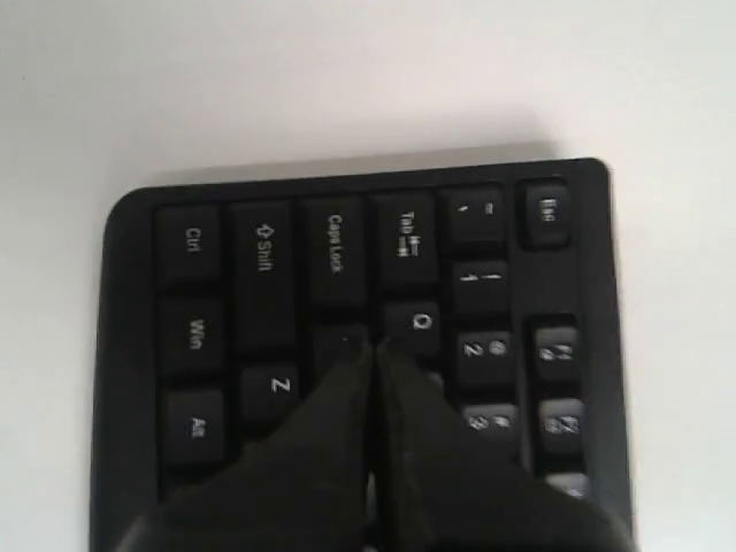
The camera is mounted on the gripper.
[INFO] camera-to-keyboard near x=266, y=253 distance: 15 cm
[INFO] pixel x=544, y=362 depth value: 15 cm
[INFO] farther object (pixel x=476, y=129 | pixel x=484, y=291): pixel x=476, y=129
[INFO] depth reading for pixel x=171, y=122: 17 cm
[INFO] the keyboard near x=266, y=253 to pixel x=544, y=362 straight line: 8 cm
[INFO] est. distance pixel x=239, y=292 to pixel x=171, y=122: 6 cm
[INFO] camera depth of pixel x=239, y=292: 15 cm
